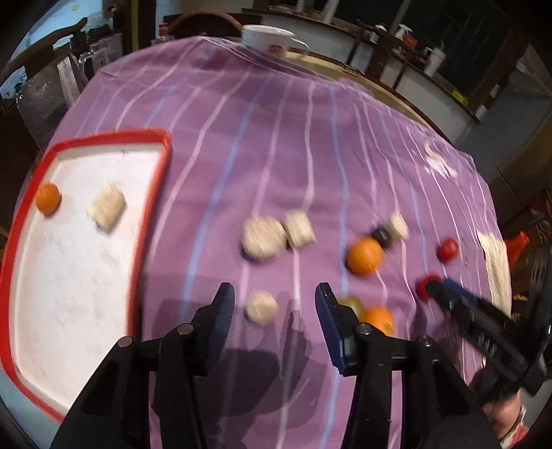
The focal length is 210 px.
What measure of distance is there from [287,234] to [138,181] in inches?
6.37

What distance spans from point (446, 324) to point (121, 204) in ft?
1.264

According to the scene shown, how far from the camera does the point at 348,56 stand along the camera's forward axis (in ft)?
3.047

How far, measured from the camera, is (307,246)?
0.192 m

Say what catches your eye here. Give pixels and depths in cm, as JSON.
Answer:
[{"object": "red-rimmed white plastic tray", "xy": [151, 193], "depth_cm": 15.0}, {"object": "pale cube", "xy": [106, 206], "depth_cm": 14.1}]

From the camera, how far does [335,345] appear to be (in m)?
0.073

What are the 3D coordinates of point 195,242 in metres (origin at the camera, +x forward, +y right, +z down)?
(0.168, -0.066, 0.008)

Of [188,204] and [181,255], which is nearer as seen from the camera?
[181,255]

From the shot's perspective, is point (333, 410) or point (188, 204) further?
point (188, 204)

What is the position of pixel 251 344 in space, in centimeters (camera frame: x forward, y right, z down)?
(14.4, -1.8, 8.5)

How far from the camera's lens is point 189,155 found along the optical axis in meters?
0.210

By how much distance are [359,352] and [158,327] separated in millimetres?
141

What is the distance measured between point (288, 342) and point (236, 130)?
0.238 m

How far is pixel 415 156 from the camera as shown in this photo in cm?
32.3

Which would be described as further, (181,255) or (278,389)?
(181,255)

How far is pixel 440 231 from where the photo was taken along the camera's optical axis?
24.8 centimetres

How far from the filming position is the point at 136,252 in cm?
12.9

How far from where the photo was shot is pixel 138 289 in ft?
0.446
